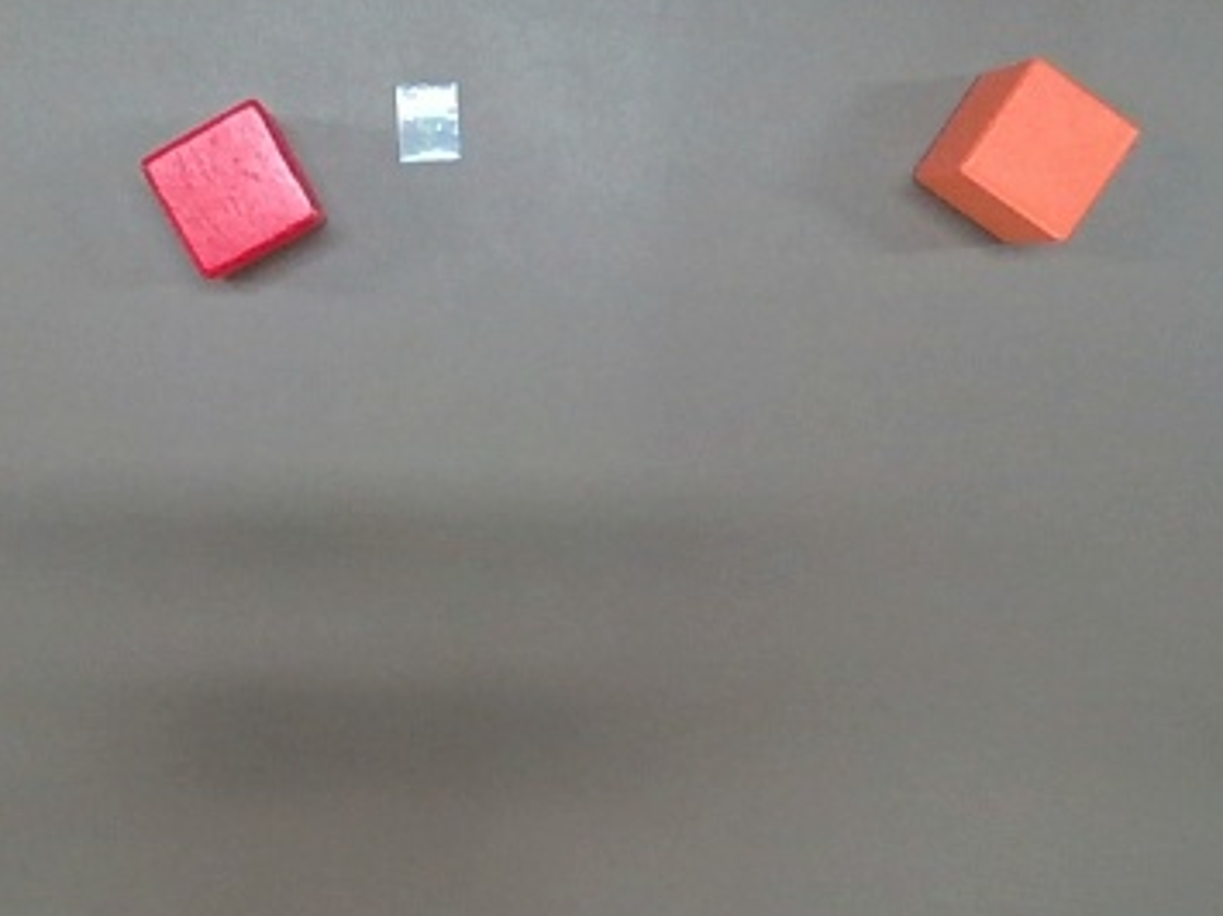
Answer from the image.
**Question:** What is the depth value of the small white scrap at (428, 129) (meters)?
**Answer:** Estimated at 0.531 meters.

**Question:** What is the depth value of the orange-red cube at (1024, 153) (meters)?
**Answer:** Estimated at 0.486 meters.

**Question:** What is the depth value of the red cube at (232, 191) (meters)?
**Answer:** Estimated at 0.486 meters.

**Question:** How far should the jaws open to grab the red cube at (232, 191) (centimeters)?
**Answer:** roughly 5.0 centimeters

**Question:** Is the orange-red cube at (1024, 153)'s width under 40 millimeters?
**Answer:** no

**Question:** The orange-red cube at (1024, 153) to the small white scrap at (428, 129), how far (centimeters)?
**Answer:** They're about 22.3 centimeters apart.

